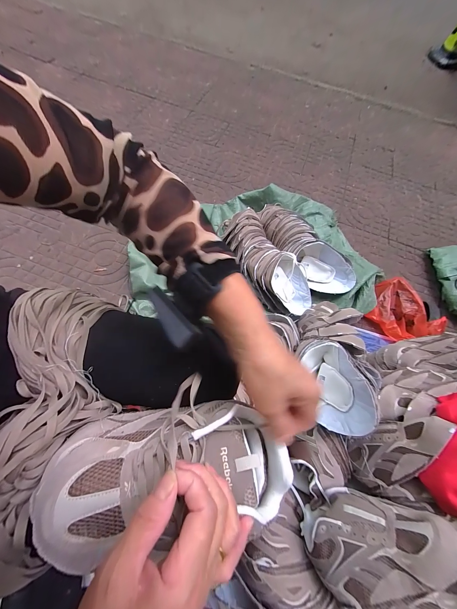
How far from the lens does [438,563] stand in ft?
0.98

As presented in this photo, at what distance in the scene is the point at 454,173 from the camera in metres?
1.14

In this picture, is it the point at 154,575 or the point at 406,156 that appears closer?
the point at 154,575

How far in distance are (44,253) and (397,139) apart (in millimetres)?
1854

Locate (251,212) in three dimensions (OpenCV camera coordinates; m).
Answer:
(0.084, -0.342, 0.817)

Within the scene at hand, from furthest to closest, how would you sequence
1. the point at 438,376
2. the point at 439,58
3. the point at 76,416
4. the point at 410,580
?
1. the point at 439,58
2. the point at 438,376
3. the point at 410,580
4. the point at 76,416

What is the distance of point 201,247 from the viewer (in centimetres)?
18.9

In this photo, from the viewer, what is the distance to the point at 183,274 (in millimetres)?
194

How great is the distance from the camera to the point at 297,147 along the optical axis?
1225mm

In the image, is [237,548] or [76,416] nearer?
[237,548]

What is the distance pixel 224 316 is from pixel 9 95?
0.20m

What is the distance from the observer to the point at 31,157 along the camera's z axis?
13.8 centimetres

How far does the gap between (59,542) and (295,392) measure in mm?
236

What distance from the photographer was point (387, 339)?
0.82m

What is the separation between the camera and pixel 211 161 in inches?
46.76

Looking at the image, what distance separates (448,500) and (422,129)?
1721mm

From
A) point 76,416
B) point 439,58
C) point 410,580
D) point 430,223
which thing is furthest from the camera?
point 439,58

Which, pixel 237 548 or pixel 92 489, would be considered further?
pixel 92 489

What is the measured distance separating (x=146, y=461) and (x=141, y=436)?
31 mm

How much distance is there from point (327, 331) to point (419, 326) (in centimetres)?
46.9

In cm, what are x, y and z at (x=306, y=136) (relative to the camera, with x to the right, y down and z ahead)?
(45.6, -97.9, 127.5)

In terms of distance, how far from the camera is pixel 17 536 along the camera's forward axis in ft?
0.67

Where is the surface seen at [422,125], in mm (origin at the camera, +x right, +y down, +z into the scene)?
(1106, -1019, 1247)
